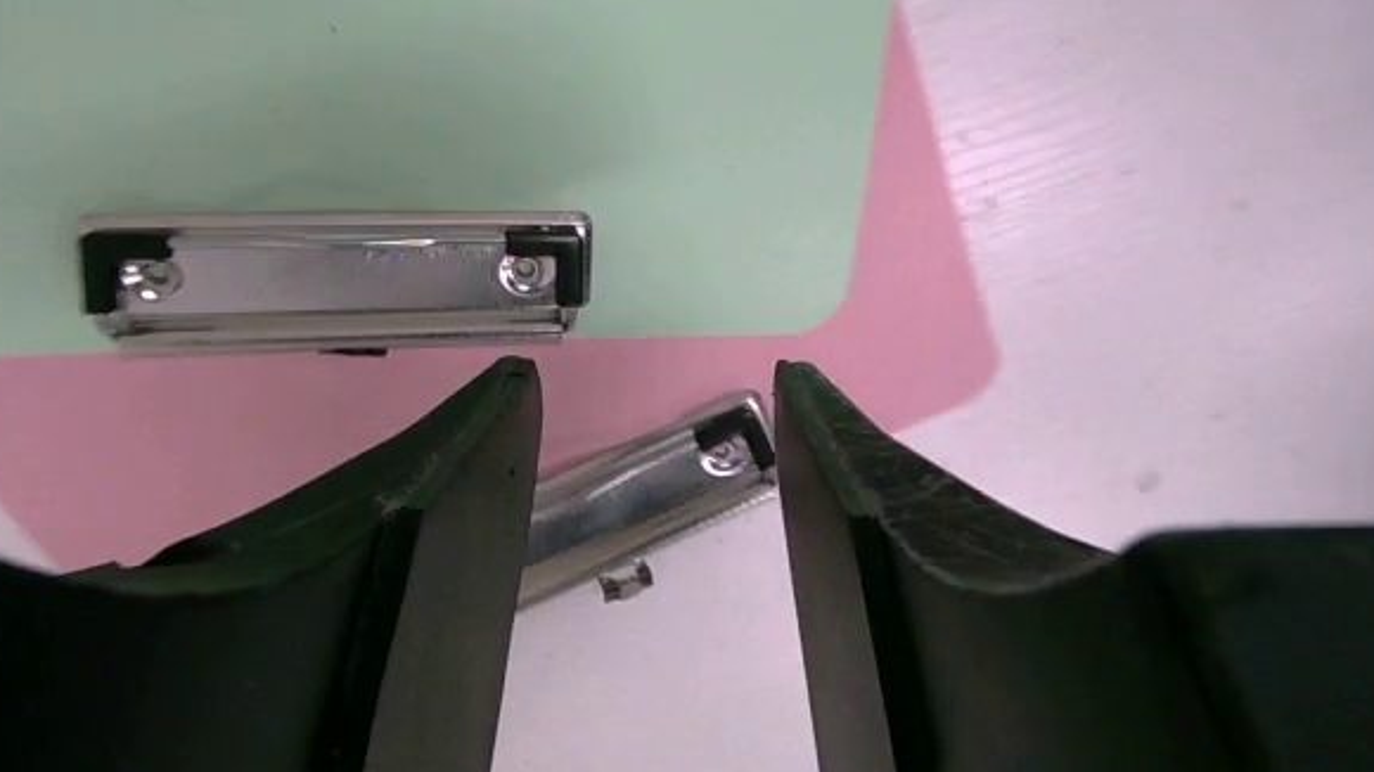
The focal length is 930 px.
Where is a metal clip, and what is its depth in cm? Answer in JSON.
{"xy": [176, 285], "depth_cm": 18.5}
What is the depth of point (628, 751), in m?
0.26
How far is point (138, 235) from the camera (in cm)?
17.8
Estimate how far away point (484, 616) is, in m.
0.11
